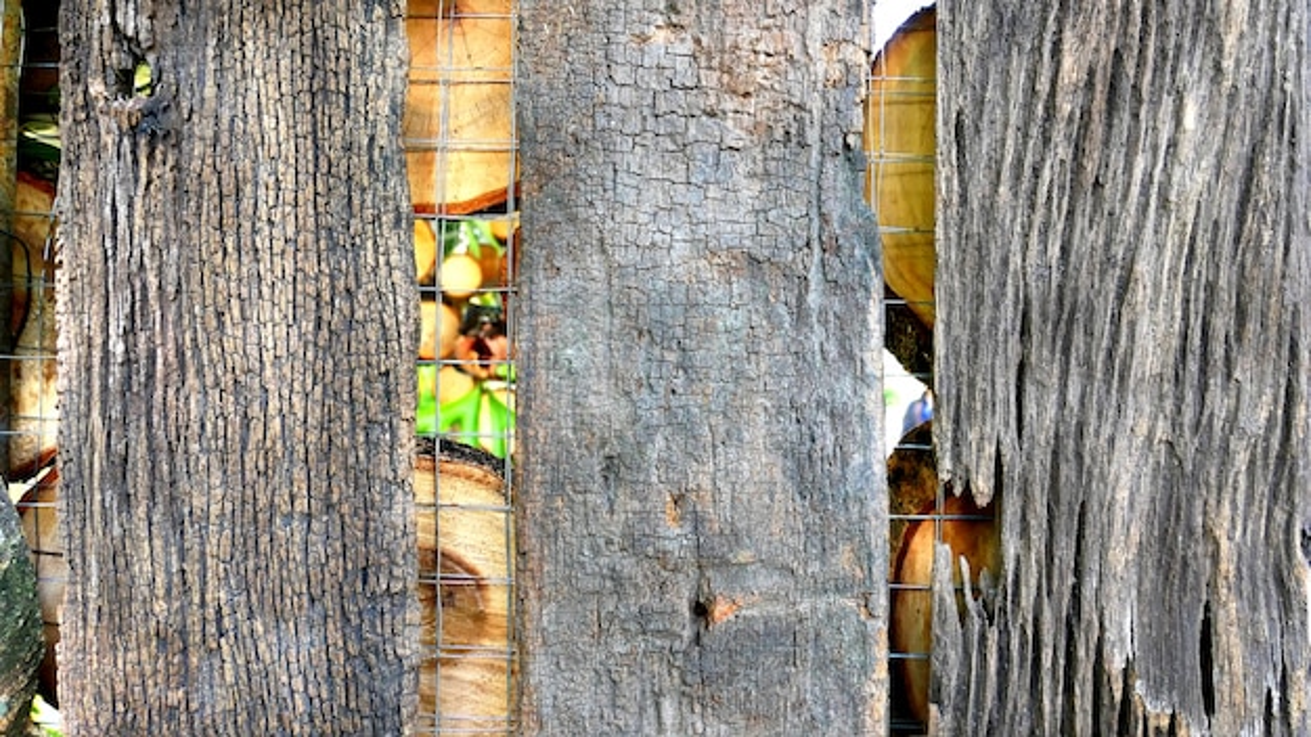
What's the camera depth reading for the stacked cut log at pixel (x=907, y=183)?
86.1 cm

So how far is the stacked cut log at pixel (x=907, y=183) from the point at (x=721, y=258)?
11.7 cm

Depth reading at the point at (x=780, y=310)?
81.7 cm

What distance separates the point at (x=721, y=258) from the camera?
81.6 cm

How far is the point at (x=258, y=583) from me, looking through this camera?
81.1 cm

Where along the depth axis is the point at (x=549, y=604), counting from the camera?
81.7 cm

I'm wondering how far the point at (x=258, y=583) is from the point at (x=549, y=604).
14.3 cm

